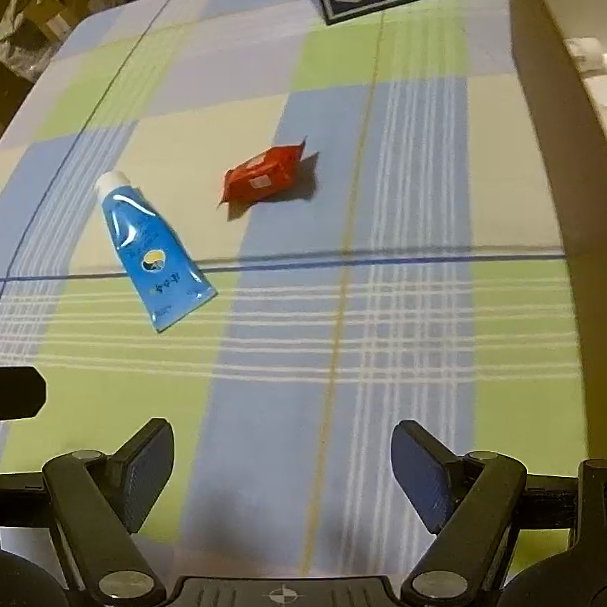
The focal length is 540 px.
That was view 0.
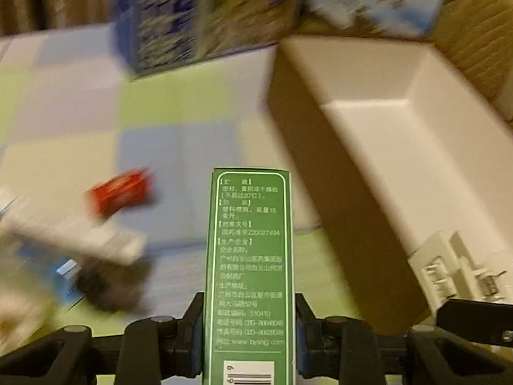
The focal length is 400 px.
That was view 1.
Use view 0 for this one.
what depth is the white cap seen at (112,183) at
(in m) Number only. 0.387
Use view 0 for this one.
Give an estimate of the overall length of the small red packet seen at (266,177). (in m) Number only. 0.061
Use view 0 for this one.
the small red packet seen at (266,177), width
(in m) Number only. 0.030
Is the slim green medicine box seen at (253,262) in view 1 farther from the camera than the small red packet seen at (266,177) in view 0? Nope
